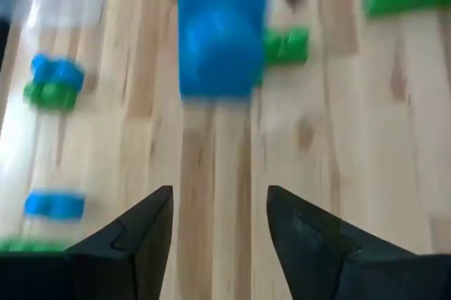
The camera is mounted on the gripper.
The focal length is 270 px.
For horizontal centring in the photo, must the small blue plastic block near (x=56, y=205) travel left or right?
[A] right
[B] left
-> [A]
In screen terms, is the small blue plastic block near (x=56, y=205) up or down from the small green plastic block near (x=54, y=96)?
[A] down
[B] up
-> [A]
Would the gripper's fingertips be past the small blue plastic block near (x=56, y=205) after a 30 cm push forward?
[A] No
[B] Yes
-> [B]
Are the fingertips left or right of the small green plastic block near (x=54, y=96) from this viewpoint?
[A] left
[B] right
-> [B]
